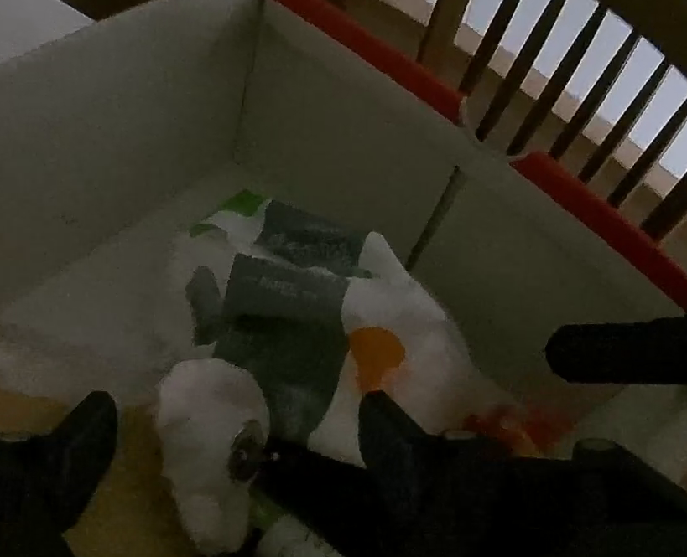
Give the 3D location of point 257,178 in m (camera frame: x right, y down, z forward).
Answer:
(-0.040, -0.047, 0.291)

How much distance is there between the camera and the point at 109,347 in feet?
0.746

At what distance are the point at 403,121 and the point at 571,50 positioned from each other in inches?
25.05

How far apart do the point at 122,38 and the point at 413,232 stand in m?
0.131

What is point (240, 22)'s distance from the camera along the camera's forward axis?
0.225m

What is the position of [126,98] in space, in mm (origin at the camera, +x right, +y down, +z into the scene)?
(-75, -63, 204)

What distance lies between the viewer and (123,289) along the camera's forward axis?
243 mm

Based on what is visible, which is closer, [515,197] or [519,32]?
[515,197]

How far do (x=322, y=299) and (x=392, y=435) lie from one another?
0.063 m

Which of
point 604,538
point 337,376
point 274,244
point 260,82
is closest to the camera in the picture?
point 604,538

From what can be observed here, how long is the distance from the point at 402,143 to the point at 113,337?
0.131 metres

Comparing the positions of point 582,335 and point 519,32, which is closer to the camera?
point 582,335

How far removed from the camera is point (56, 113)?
0.594 feet

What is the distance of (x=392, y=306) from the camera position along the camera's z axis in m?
0.175

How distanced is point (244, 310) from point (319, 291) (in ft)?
0.078

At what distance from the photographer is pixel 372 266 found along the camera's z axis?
7.24 inches

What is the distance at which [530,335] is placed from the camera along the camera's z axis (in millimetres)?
237

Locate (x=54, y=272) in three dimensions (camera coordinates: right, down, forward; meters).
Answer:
(-0.115, -0.002, 0.234)

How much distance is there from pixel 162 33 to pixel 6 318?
12.5 centimetres

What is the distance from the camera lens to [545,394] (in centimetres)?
24.3

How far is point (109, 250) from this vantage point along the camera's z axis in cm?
25.1

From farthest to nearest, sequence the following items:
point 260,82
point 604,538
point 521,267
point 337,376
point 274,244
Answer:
1. point 260,82
2. point 521,267
3. point 274,244
4. point 337,376
5. point 604,538
